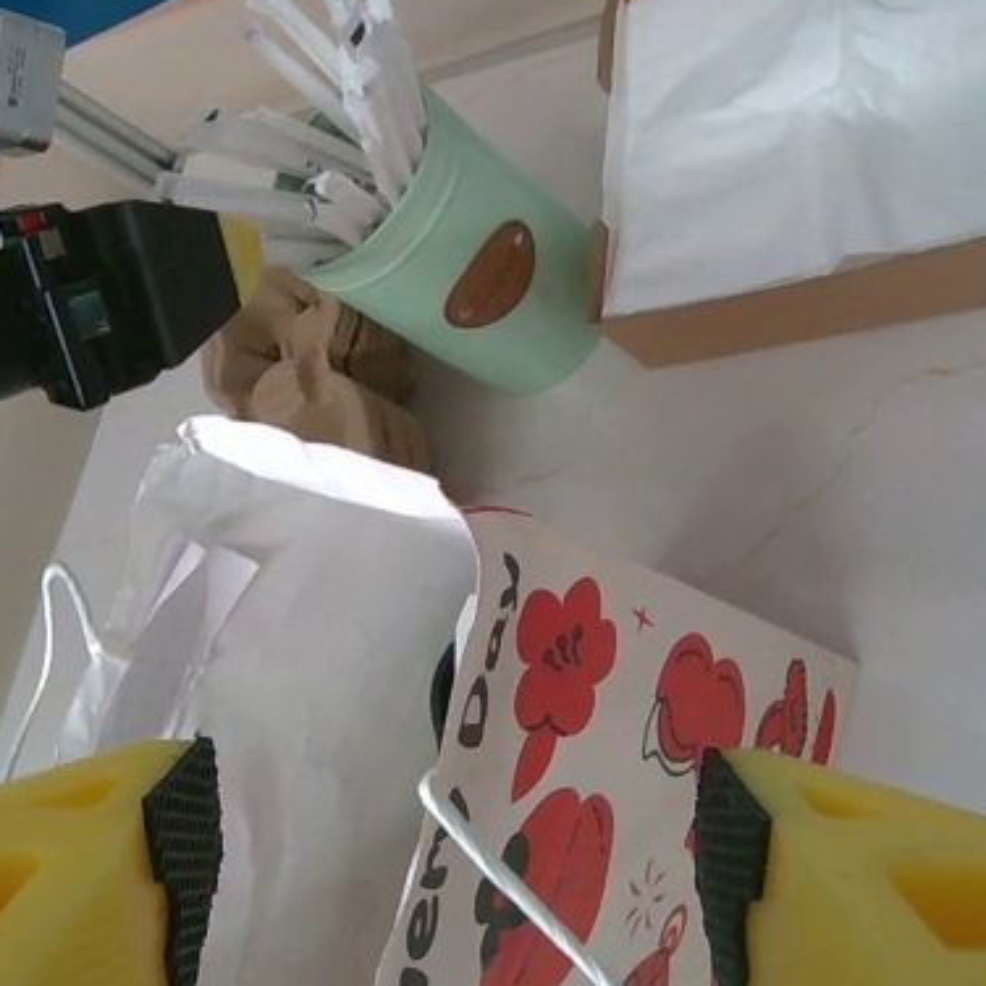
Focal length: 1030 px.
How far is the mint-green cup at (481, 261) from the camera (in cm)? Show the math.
True size ≈ 9.8 cm
Endpoints: (422, 349), (535, 184)
Size in the image = sqrt((535 - 422)^2 + (349 - 184)^2) = 200 px
Distance from the camera = focal length * true size / size in the image = 1030 * 9.8 / 200 = 50.5 cm
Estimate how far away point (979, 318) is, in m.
0.422
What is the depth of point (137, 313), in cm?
35.9
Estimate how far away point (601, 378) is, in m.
0.537
